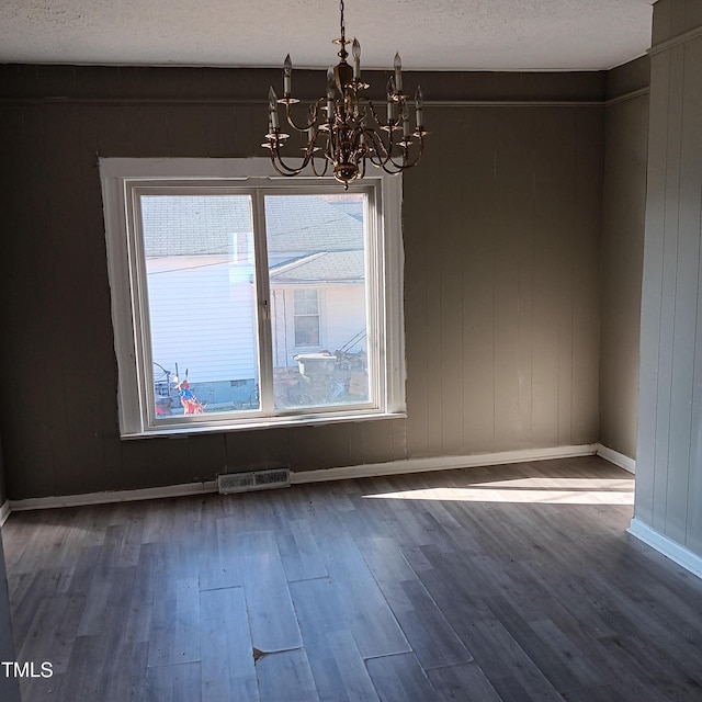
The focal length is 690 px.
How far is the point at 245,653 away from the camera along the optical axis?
2650 mm

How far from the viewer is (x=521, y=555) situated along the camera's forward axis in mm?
3410

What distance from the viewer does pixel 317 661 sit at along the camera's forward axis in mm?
2586

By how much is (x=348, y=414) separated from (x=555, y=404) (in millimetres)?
1478

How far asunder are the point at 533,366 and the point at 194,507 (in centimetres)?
243

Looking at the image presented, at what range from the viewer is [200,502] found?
4215 mm

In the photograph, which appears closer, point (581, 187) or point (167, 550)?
point (167, 550)

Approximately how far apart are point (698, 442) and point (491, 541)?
1110 millimetres

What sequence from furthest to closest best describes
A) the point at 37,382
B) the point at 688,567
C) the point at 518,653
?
the point at 37,382 > the point at 688,567 > the point at 518,653

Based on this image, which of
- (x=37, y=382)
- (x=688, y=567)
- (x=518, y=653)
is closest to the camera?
(x=518, y=653)

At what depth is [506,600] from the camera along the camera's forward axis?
118 inches

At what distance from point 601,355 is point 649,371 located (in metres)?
1.44

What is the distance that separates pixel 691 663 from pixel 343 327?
2754 millimetres

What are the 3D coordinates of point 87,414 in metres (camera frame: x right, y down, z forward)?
(-1.60, 0.38, 4.20)

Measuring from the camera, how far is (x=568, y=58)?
4.20 metres

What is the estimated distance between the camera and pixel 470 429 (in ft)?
15.6

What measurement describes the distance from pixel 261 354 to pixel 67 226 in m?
1.38

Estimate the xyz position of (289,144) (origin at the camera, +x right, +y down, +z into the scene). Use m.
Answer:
(-0.38, -1.27, 4.25)

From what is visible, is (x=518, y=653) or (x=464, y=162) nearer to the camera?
(x=518, y=653)

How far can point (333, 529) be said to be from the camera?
12.4 ft

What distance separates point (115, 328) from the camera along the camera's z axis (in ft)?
13.6

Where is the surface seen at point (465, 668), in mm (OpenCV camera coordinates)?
(417, 1157, 2520)

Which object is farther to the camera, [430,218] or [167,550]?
[430,218]
